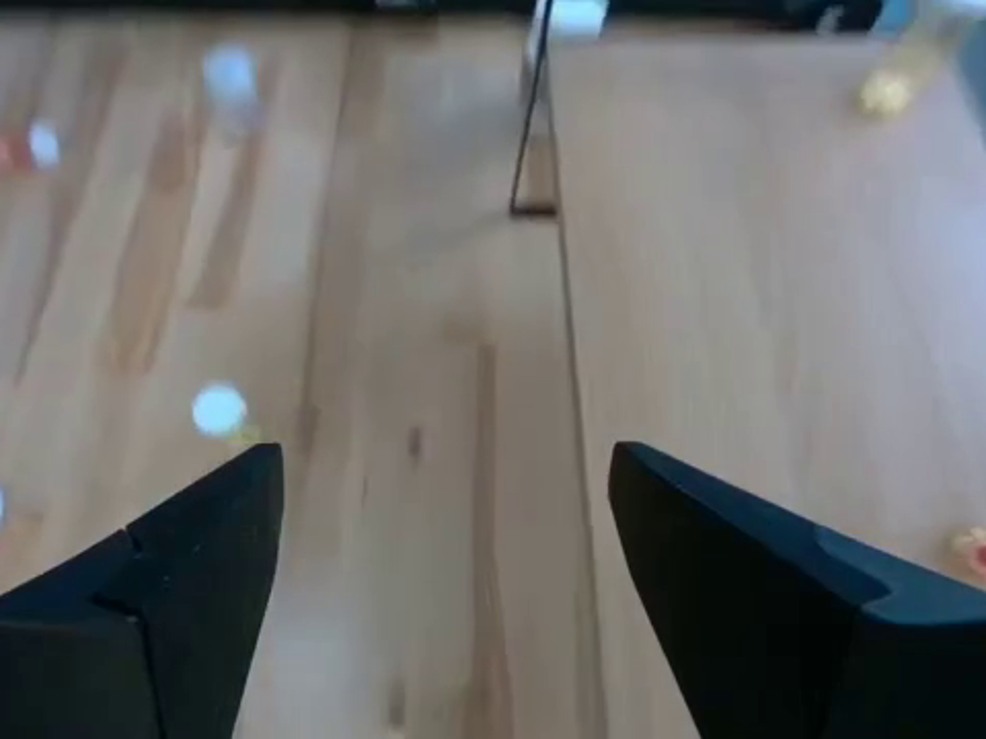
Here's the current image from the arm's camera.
The gap between the jaw tips and the white bottle located at (927, 48) is about 30.7 centimetres.
The lateral offset of the white cap located at (220, 409) from the gripper fingertips is 12.3 centimetres to the left.
Moving straight along its axis, the tool tip reaches the level of the white cap located at (220, 409) after 28.2 centimetres.
